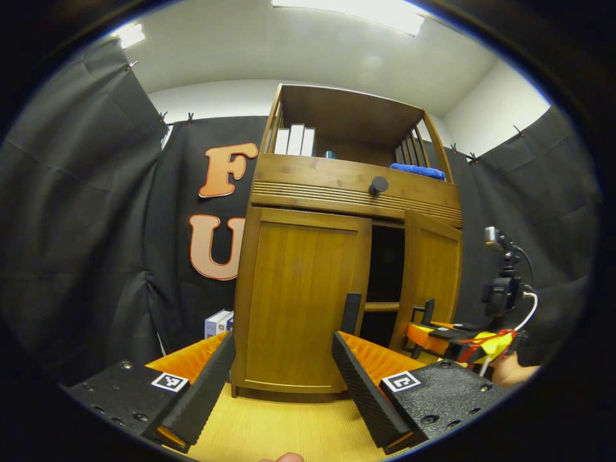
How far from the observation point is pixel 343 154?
87.0 centimetres

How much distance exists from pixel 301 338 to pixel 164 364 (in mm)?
372

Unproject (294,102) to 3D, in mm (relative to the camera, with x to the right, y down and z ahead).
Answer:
(-40, -595, 687)

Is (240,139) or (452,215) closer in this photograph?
(452,215)

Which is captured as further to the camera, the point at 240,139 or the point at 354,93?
the point at 240,139

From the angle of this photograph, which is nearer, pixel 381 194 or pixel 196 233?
pixel 381 194

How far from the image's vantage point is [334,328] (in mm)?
392

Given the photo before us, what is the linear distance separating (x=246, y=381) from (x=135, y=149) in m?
1.169

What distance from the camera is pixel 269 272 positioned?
0.405m

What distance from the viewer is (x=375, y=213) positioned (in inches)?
17.30

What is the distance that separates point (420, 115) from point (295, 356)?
40.49 inches

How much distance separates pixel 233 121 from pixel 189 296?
1069 millimetres

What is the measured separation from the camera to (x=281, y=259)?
0.413m

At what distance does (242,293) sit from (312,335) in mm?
180

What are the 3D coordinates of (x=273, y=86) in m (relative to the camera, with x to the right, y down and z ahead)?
(-0.313, -1.739, 1.634)

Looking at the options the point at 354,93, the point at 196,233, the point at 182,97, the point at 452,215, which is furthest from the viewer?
the point at 182,97

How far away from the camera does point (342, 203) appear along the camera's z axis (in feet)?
1.441

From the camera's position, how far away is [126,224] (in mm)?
652

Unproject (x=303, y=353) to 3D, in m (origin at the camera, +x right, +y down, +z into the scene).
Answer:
(-0.003, 0.308, 0.380)

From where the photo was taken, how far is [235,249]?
0.811 metres

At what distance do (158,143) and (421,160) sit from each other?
1.315m

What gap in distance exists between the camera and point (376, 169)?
47.0 cm

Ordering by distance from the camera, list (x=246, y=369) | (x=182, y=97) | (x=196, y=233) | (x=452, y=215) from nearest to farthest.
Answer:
(x=246, y=369), (x=452, y=215), (x=196, y=233), (x=182, y=97)
